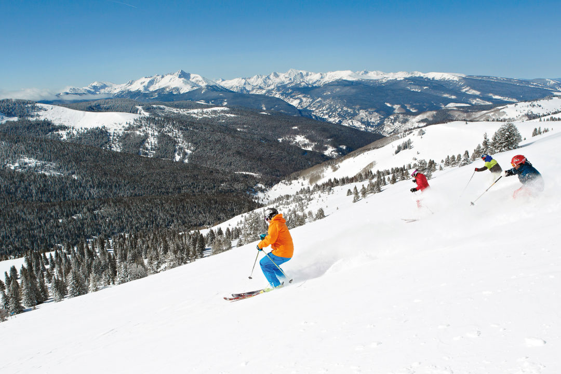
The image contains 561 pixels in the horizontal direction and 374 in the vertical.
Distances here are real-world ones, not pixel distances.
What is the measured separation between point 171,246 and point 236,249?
4667 centimetres

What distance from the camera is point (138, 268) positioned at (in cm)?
5447

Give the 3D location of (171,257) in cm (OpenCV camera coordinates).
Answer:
(-2186, 1414, 5644)

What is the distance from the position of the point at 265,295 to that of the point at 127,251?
265ft

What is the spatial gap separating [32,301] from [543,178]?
7420 cm

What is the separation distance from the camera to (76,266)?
73938 millimetres

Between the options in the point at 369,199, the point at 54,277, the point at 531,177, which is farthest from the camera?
the point at 54,277

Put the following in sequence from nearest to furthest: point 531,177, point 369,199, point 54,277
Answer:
point 531,177
point 369,199
point 54,277

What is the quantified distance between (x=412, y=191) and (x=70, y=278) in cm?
6195

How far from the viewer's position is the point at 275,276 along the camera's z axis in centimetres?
1108

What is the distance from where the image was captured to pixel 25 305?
5222 centimetres

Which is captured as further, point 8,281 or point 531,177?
point 8,281

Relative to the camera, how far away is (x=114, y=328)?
1132cm

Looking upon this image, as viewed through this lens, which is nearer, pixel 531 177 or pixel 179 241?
pixel 531 177

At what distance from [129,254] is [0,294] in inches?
977

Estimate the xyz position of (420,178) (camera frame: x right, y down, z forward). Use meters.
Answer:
(8.49, -0.49, 17.05)

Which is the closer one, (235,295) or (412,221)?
(235,295)

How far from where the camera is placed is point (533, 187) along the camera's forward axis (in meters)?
12.4

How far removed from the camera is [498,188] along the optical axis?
14.6 m

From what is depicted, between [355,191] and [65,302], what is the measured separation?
6709cm

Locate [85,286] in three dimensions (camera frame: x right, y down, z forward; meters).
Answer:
(-38.31, 19.64, 55.19)

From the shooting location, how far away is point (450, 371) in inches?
141

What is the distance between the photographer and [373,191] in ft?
236
